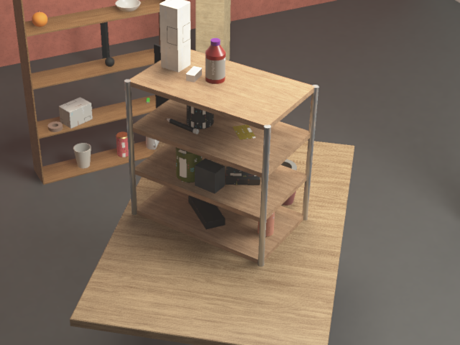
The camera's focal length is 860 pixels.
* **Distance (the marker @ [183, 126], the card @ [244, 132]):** 0.2 m
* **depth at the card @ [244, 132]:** 2.8 m
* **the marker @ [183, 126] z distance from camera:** 2.8 m
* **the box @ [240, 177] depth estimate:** 2.8 m
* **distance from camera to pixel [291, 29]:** 6.0 m
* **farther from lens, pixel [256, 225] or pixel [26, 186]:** Pixel [26, 186]
